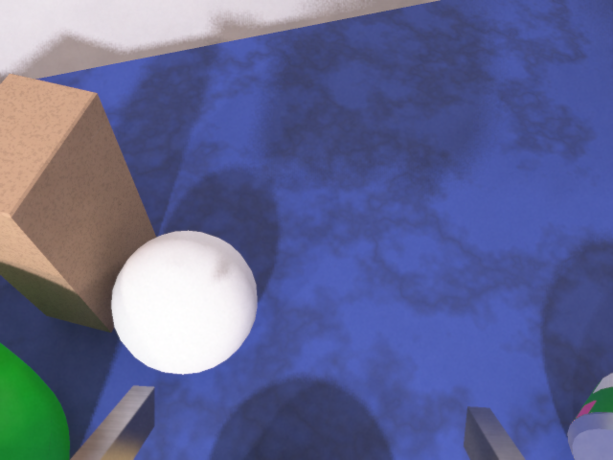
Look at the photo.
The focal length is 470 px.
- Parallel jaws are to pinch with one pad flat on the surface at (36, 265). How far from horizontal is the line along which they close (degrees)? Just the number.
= 0
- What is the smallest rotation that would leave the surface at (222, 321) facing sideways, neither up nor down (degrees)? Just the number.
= 38
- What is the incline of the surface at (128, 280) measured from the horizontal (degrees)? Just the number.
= 38
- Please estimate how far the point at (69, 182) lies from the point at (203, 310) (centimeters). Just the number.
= 7
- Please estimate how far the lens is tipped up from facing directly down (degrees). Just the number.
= 32
